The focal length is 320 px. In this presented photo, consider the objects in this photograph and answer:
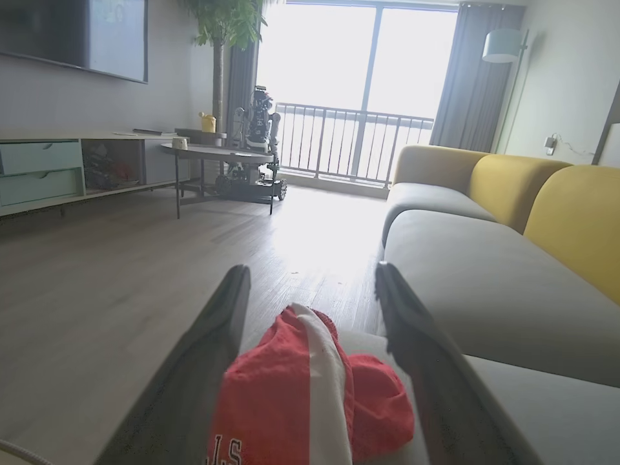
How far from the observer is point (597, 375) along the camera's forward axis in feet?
1.787

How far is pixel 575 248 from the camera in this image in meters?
1.067

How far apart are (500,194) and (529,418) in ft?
5.936

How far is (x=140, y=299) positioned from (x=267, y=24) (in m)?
3.565

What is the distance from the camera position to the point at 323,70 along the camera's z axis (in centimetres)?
389.5

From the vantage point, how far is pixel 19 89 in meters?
1.719

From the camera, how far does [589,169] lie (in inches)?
47.14

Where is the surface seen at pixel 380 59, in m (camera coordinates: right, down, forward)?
(0.824, -2.012, 3.734)

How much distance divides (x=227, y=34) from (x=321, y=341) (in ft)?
11.517

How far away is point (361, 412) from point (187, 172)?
119.65 inches

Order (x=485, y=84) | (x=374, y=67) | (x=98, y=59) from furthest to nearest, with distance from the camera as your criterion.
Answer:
(x=374, y=67) > (x=485, y=84) > (x=98, y=59)

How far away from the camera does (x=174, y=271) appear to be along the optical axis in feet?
4.653

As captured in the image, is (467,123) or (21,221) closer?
(21,221)

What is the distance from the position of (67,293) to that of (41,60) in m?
1.485

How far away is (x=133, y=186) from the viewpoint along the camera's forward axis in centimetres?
223.2

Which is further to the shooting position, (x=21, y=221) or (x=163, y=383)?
(x=21, y=221)

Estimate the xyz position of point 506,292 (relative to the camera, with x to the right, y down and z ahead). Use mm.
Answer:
(444, 136, 702)

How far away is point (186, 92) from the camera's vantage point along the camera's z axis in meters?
3.135

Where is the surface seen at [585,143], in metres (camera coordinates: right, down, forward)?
(1.491, -0.486, 1.674)

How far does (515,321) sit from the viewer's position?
1.994ft

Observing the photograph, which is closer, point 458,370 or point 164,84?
point 458,370

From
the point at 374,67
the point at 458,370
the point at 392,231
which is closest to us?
the point at 458,370

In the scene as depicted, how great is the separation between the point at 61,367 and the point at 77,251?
87.9cm
